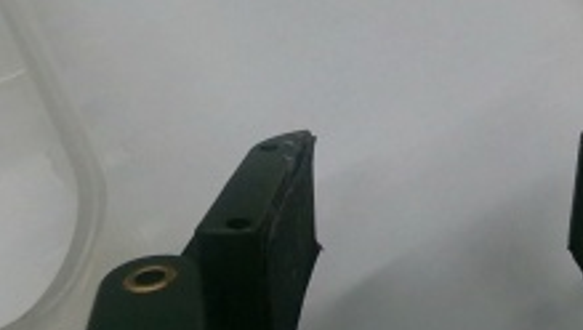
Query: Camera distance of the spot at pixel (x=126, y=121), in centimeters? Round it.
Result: 16 cm
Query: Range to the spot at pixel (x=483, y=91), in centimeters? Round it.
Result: 14 cm
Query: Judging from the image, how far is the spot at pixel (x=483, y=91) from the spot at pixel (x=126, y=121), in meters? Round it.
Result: 0.09 m
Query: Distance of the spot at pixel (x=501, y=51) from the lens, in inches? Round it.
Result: 6 in
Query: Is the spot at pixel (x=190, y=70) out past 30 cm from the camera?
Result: no
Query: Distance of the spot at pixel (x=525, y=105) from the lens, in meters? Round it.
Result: 0.14 m
